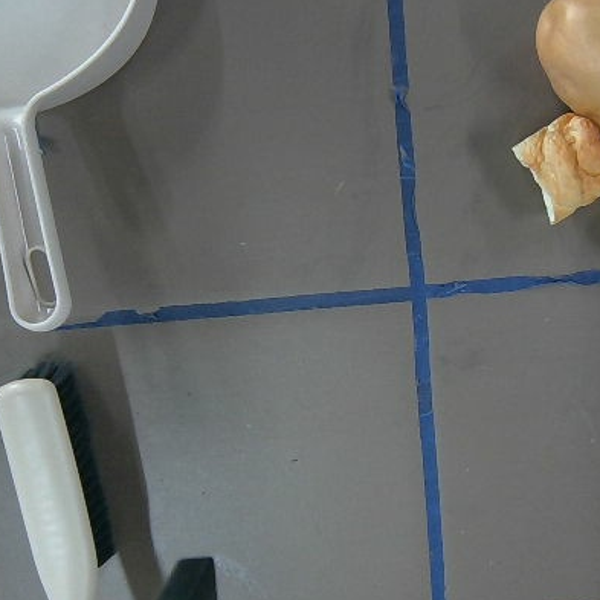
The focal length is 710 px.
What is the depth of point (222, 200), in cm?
46.9
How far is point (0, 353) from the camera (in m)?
0.484
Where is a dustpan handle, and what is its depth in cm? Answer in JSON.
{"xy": [37, 284], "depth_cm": 41.7}
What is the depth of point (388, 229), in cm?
47.4
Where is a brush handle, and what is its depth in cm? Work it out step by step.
Position in the image: (26, 405)
Endpoints: (24, 524), (86, 507)
Span in pixels = sqrt((86 - 24)^2 + (524 - 507)^2) = 64 px
Physical span ≈ 3.9 cm
Distance = focal length * physical span / span in pixels = 710 * 3.9 / 64 = 43.3 cm
